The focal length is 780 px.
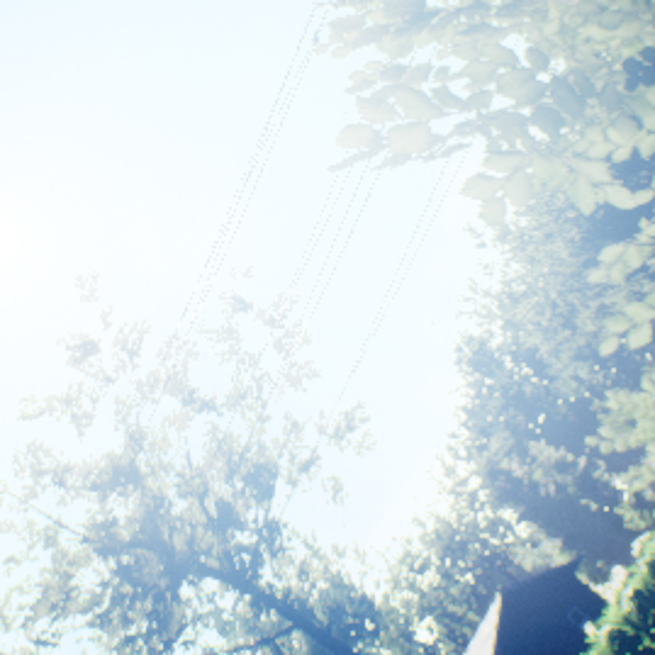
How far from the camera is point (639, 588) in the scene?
40.2 m

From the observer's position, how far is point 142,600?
32784mm

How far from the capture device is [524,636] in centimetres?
4602

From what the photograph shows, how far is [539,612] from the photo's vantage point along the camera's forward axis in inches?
1873

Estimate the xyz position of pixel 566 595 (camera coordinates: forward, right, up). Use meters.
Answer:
(49.05, 12.63, -14.17)

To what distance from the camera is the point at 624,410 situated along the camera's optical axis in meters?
1.93

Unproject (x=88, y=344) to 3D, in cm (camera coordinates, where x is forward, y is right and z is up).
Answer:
(2795, -889, -43)

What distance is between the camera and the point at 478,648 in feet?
155

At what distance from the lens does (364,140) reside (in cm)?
136

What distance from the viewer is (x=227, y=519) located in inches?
1087

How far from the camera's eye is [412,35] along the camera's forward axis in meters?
1.40

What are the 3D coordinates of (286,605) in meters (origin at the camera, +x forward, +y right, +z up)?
(31.74, -1.94, -10.11)
